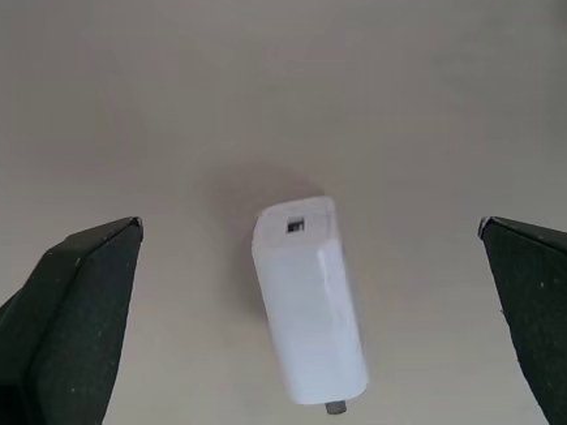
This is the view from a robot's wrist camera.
> Exceeds 0.05 m in width: the white charger at column 310, row 300? Return a boolean.
False
> How long is the white charger at column 310, row 300 at its longest point in m?
0.057 m
> Give me the depth of the white charger at column 310, row 300. In m, please.
0.131 m
